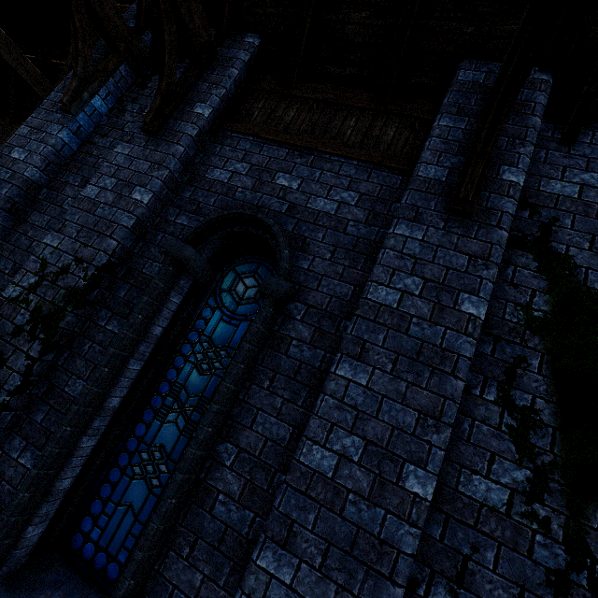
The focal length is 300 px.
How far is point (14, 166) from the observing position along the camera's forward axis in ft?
13.9

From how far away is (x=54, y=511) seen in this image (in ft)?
9.55

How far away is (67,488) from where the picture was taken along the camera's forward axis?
2.96 m

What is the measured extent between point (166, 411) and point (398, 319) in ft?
9.01

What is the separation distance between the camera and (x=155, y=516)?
7.89 feet

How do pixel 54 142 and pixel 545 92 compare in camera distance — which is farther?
pixel 54 142

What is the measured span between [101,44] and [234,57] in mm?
2595

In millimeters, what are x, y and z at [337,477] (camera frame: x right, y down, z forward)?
(298, 1373, 2295)

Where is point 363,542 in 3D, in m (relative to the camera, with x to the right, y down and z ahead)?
(0.46, 1.73, 2.13)

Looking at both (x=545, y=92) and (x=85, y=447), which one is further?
(x=545, y=92)

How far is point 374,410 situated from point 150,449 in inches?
99.3

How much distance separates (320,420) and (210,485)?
119cm

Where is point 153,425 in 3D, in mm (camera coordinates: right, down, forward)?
(-1644, 1432, 3383)

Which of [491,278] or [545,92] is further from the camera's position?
[545,92]

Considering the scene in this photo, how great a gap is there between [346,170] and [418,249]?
58.6 inches

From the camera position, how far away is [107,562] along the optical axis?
9.76ft

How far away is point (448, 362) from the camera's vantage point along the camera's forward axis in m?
2.47

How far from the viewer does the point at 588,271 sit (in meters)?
2.83

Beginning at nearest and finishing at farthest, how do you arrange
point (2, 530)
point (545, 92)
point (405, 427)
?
point (405, 427) < point (2, 530) < point (545, 92)

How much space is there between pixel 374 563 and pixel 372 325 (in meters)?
1.71

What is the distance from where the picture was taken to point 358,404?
96.7 inches

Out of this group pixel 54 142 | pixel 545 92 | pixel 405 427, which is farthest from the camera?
pixel 54 142

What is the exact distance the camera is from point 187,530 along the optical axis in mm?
2576
